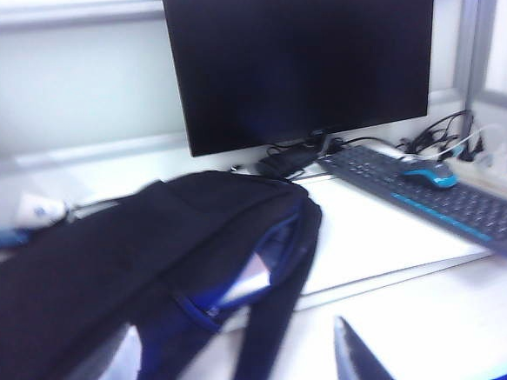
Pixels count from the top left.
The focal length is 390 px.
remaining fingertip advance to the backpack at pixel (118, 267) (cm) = 29
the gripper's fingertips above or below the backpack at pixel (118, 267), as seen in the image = below
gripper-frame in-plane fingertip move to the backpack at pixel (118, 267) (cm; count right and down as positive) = (-18, 25)
